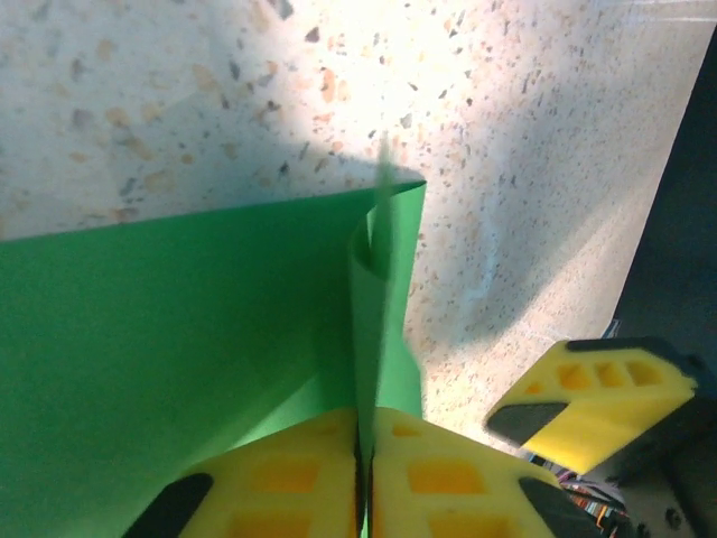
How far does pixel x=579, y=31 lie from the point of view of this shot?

~6.1 inches.

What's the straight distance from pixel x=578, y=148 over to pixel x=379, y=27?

~6.1 inches.

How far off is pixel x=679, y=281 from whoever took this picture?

~21.3 inches.

